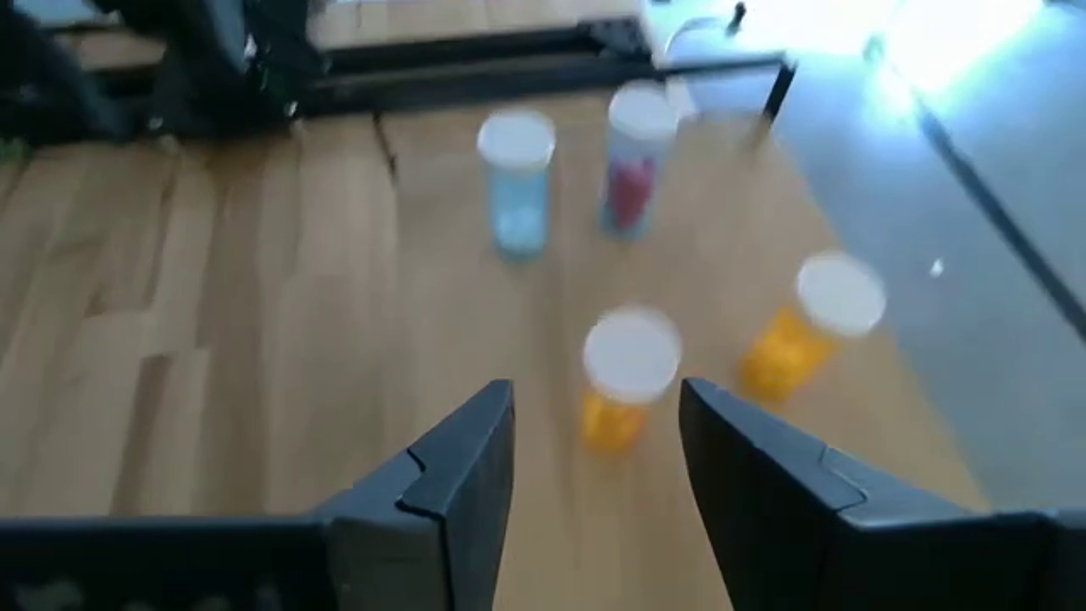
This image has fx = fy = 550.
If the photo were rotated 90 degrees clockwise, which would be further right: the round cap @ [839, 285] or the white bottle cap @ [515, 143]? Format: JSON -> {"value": "the white bottle cap"}
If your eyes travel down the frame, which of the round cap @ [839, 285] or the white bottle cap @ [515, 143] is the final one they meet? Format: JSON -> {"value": "the round cap"}
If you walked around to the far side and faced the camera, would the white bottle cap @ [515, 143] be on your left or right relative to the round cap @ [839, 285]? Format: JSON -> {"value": "right"}
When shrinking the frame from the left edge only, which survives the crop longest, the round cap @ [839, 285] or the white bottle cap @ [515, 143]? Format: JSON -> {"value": "the round cap"}
